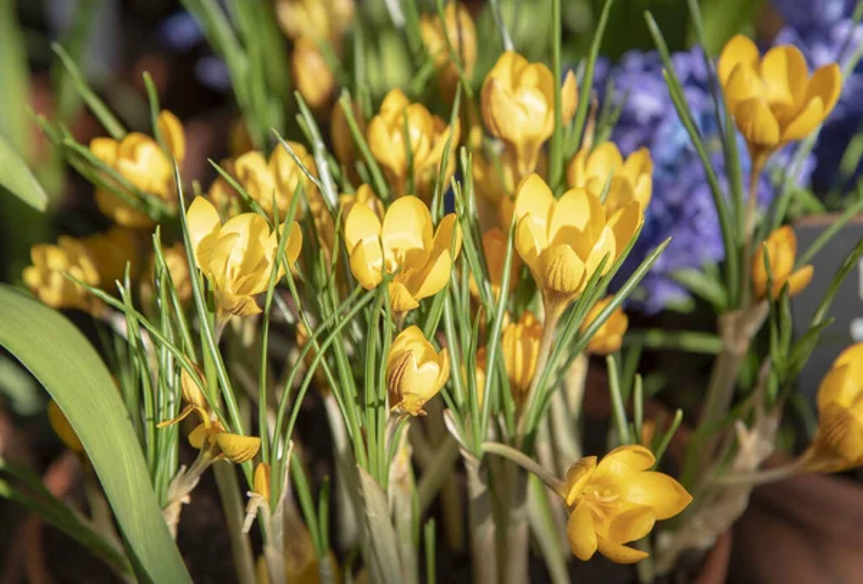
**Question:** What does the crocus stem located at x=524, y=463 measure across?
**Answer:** 4 mm

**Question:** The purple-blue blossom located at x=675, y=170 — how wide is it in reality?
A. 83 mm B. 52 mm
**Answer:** A

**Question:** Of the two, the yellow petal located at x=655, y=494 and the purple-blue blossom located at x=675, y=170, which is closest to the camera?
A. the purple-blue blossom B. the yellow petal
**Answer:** B

